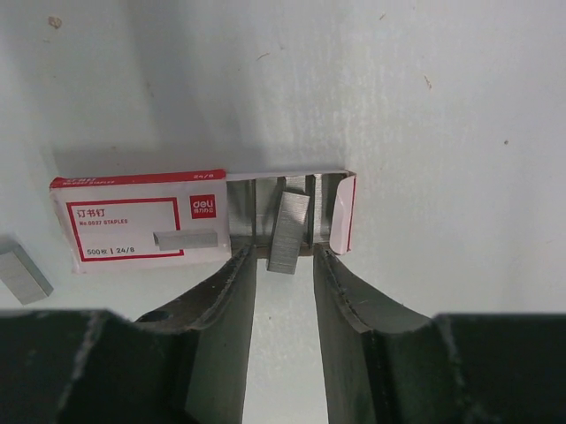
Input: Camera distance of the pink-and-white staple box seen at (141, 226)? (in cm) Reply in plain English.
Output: The camera is 14.0 centimetres from the pink-and-white staple box seen at (141, 226).
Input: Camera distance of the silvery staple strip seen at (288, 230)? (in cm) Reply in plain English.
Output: The camera is 15.3 centimetres from the silvery staple strip seen at (288, 230).
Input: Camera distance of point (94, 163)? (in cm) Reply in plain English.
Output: The camera is 13.9 centimetres from point (94, 163).
